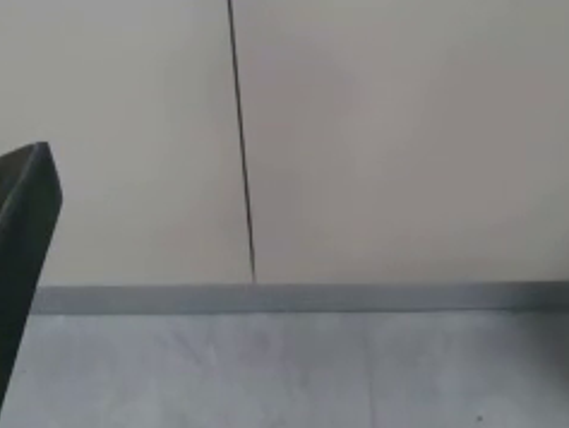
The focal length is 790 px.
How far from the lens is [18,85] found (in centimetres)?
65.9

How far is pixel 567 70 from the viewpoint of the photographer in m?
0.658

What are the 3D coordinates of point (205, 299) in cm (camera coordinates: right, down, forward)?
(-9.8, 10.4, 95.8)

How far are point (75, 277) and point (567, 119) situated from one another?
20.62 inches

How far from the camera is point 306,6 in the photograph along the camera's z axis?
60.9 centimetres

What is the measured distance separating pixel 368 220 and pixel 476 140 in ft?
0.459

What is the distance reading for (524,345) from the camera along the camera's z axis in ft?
3.032

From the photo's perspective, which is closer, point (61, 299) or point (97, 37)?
point (97, 37)

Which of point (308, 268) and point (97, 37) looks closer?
point (97, 37)

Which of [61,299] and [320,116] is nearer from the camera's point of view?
[320,116]

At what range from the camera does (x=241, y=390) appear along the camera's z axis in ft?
2.943

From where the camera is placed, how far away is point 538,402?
87.0 cm

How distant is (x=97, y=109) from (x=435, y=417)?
1.618ft

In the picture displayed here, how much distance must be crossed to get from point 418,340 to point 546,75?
0.388 m

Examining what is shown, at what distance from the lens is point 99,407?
0.887 m

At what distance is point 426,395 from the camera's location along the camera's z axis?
0.883m

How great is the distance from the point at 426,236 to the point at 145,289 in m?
0.347

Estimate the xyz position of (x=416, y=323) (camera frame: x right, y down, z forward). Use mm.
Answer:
(160, 133, 953)

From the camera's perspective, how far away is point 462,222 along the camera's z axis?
79.5 cm

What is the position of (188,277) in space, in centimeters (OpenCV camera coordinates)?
(-10.4, 6.8, 84.7)

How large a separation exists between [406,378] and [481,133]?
0.326m
